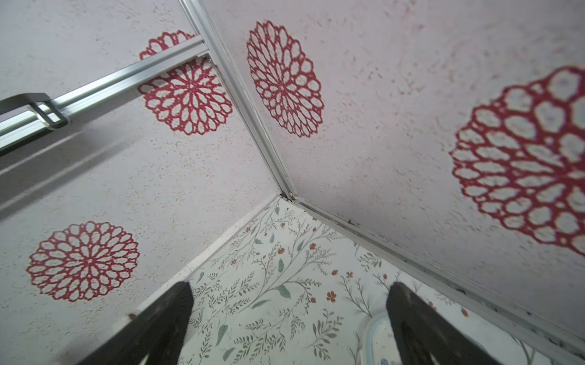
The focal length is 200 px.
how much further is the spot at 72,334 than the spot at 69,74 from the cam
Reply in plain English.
Depth-wise, the spot at 72,334 exceeds the spot at 69,74 by 8.6 centimetres.
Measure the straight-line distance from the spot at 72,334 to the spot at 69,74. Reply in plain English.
Measured in 3D, the distance from the spot at 72,334 to the spot at 69,74 is 52.2 centimetres.
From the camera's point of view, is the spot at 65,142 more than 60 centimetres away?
No.
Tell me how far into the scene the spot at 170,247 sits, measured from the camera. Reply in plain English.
The z-distance from the camera to the spot at 170,247 is 53.3 centimetres.
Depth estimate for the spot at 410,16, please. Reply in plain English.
The spot at 410,16 sits 18.5 centimetres from the camera.
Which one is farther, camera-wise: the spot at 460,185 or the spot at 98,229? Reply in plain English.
Of the spot at 460,185 and the spot at 98,229, the more remote from the camera is the spot at 98,229.
